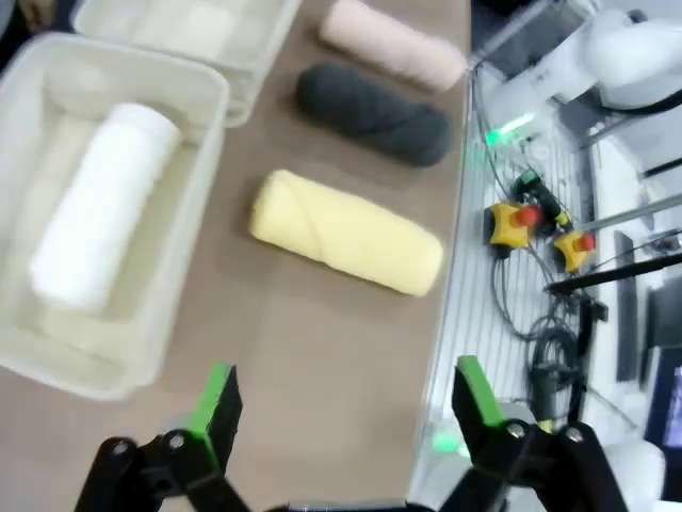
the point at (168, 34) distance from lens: 419 mm.
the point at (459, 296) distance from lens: 699 mm.
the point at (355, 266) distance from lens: 415 mm.
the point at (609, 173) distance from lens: 944 mm.
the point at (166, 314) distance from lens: 336 mm.
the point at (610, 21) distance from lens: 478 mm.
